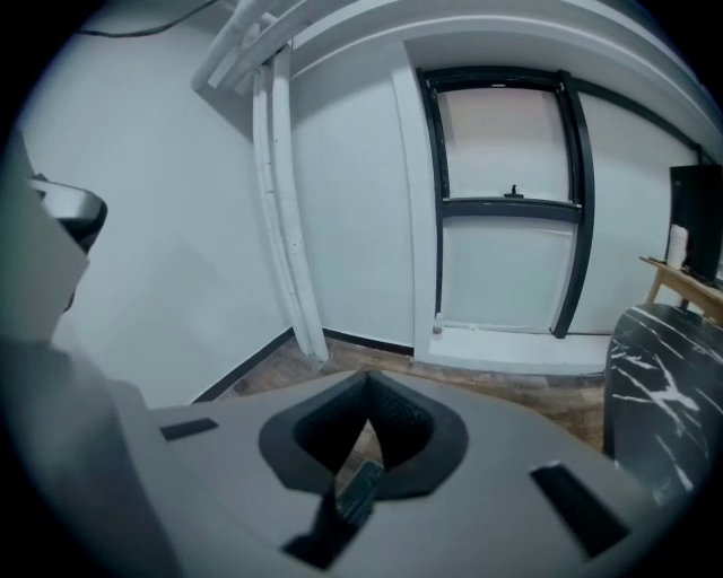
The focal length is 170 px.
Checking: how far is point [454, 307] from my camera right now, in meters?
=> 1.109 m
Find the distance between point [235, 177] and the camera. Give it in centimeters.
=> 84.1 cm
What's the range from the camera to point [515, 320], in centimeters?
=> 93.3 cm
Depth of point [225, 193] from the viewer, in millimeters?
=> 811 mm
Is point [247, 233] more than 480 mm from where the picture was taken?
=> Yep
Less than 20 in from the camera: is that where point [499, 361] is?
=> Nope
